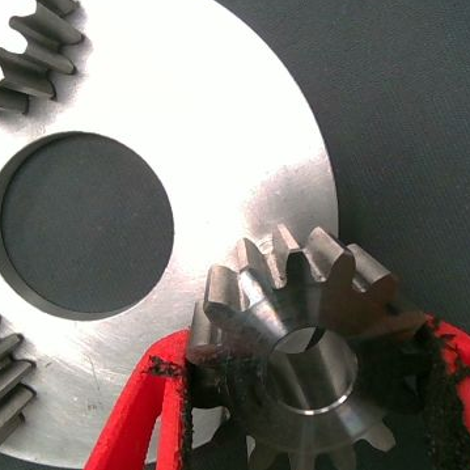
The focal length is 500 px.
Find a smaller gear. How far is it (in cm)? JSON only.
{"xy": [289, 325], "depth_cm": 8.2}
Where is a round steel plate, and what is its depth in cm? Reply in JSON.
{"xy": [180, 83], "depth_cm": 13.0}
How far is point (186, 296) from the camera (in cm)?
13.4
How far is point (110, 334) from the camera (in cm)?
13.6
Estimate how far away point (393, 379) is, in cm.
8.5
